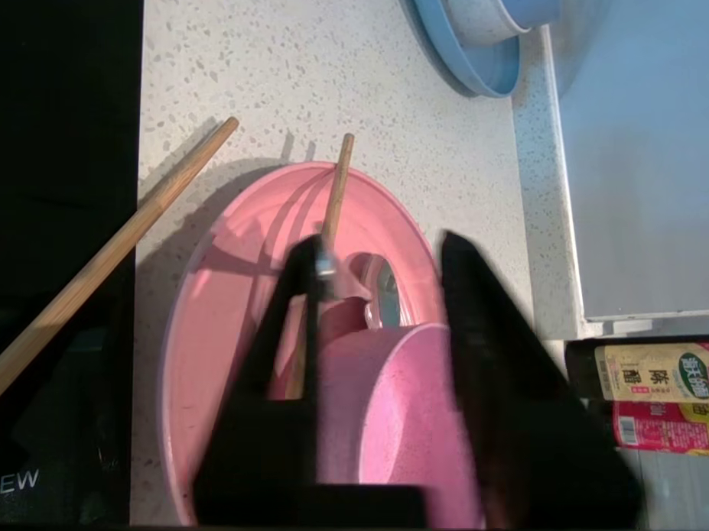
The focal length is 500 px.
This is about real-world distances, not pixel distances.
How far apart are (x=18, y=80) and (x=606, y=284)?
1.516 feet

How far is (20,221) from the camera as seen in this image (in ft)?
0.455

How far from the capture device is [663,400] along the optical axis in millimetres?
494

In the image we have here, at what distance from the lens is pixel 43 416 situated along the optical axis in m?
0.139

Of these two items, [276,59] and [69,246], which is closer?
[69,246]

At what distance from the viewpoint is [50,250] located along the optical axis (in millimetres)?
144

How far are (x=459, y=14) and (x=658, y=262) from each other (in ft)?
0.888

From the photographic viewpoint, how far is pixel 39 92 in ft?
0.483

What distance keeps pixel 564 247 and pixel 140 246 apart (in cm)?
40.2

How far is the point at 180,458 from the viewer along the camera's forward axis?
16.5 cm

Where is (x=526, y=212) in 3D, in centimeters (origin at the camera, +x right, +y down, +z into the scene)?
(16.6, -5.1, 48.8)

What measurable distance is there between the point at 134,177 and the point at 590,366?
49.4 cm

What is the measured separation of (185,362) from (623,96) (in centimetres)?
45.6

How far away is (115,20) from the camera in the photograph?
16.9 centimetres

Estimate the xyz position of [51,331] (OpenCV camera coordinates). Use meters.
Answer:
(-0.087, 0.019, 0.139)

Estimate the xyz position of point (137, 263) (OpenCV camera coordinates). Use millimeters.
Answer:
(-75, -1, 169)

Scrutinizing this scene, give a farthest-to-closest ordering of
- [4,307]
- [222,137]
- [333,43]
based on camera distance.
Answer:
1. [333,43]
2. [222,137]
3. [4,307]

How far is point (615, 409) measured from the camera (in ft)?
1.832

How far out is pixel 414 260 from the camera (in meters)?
0.277

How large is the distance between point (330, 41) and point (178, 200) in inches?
5.46

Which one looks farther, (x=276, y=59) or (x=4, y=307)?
(x=276, y=59)

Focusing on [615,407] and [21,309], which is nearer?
[21,309]

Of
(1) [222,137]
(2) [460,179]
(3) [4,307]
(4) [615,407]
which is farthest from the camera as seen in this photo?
(4) [615,407]
